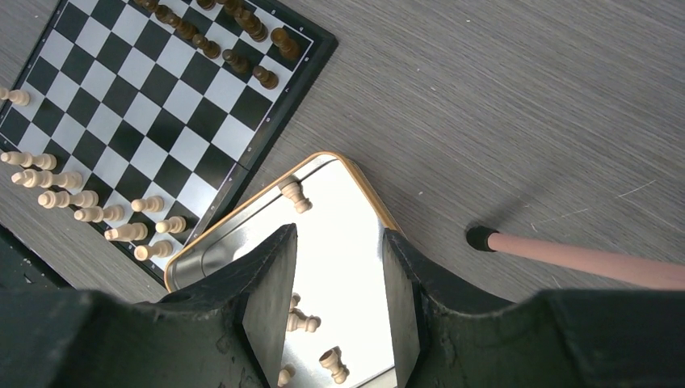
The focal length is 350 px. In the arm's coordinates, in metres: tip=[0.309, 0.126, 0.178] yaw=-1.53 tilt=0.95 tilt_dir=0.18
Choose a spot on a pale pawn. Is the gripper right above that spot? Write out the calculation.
Pale pawn: pixel (89, 214)
Spot straight below the gripper: (375, 224)
Error right in the picture ≈ -0.250 m
Error up in the picture ≈ 0.007 m
Picture right, in the arm's axes = (cos(yaw), sin(yaw)) = (cos(-1.53), sin(-1.53)) = (0.041, -0.999)
Picture up, in the arm's axes = (-sin(yaw), cos(yaw)) = (0.999, 0.041)
Move = error right × picture right + error up × picture up = -0.250 × (0.041, -0.999) + 0.007 × (0.999, 0.041) = (-0.003, 0.250) m
New position = tip + move = (0.309, 0.126) + (-0.003, 0.250) = (0.306, 0.376) m
Distance to move = √((-0.003)² + 0.250²) = 0.250 m
Lined up (within 0.02 m)? 0.250 ≥ 0.02, so no
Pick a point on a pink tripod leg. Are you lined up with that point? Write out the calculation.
Pink tripod leg: pixel (650, 274)
Spot straight below the gripper: (375, 224)
Error right in the picture ≈ 0.140 m
Error up in the picture ≈ -0.019 m
Picture right, in the arm's axes = (cos(yaw), sin(yaw)) = (cos(-1.53), sin(-1.53)) = (0.041, -0.999)
Picture up, in the arm's axes = (-sin(yaw), cos(yaw)) = (0.999, 0.041)
Move = error right × picture right + error up × picture up = 0.140 × (0.041, -0.999) + (-0.019) × (0.999, 0.041) = (-0.013, -0.141) m
New position = tip + move = (0.309, 0.126) + (-0.013, -0.141) = (0.296, -0.015) m
Distance to move = √((-0.013)² + (-0.141)²) = 0.142 m
Lined up (within 0.02 m)? 0.142 ≥ 0.02, so no
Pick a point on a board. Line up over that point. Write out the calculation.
Board: pixel (150, 120)
Spot straight below the gripper: (375, 224)
Error right in the picture ≈ -0.216 m
Error up in the picture ≈ 0.098 m
Picture right, in the arm's axes = (cos(yaw), sin(yaw)) = (cos(-1.53), sin(-1.53)) = (0.041, -0.999)
Picture up, in the arm's axes = (-sin(yaw), cos(yaw)) = (0.999, 0.041)
Move = error right × picture right + error up × picture up = -0.216 × (0.041, -0.999) + 0.098 × (0.999, 0.041) = (0.089, 0.220) m
New position = tip + move = (0.309, 0.126) + (0.089, 0.220) = (0.398, 0.346) m
Distance to move = √(0.089² + 0.220²) = 0.237 m
Lined up before moving (within 0.02 m)? 0.237 ≥ 0.02, so no
